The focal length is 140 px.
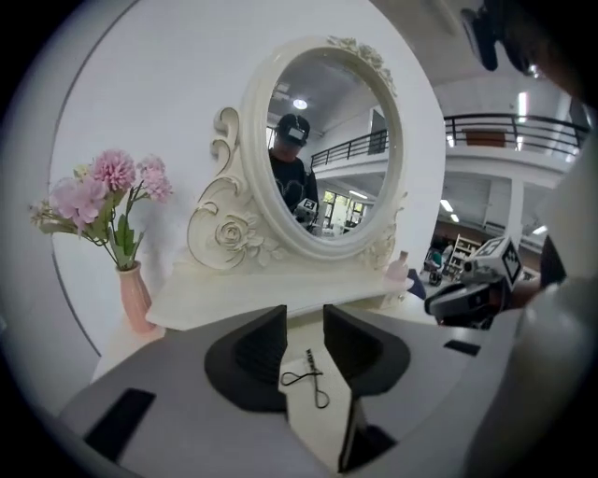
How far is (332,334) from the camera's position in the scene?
0.085 metres

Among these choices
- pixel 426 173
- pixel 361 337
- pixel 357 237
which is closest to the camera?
pixel 361 337

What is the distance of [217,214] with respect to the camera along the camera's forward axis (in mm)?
236

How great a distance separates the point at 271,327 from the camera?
0.076 metres

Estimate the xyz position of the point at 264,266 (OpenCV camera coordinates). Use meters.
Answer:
(-0.083, 0.065, 0.312)

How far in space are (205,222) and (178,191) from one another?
0.077 m

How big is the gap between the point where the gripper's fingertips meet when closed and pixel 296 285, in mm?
212

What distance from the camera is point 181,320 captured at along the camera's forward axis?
0.144 m

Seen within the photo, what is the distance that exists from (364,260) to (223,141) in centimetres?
50.9

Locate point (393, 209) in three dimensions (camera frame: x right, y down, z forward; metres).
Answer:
(0.330, -0.103, 0.447)

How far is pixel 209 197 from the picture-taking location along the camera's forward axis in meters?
0.222

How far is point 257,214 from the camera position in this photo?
27.0cm

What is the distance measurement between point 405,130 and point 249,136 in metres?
0.548

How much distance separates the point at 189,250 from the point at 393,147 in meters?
0.687

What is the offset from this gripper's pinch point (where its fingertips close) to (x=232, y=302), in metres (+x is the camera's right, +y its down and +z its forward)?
(-0.125, 0.055, 0.102)

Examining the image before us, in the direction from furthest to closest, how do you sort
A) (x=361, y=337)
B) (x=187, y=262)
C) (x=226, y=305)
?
(x=187, y=262) > (x=226, y=305) > (x=361, y=337)

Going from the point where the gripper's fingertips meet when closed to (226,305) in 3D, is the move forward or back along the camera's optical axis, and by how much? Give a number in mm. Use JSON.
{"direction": "forward", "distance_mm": 91}

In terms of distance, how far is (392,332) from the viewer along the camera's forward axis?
5.3 centimetres

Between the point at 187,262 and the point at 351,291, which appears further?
the point at 351,291

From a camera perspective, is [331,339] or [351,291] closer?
[331,339]

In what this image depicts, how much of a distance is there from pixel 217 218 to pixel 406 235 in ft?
2.493

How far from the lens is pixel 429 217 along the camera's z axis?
747mm

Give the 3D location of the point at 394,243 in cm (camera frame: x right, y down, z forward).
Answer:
(37.8, 2.0, 51.1)

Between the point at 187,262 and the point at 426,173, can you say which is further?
the point at 426,173

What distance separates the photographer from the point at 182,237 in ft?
0.728

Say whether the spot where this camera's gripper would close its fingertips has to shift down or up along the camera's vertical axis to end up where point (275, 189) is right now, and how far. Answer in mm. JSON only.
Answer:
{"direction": "up", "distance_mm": 148}

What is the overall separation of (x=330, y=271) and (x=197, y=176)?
39.5 centimetres
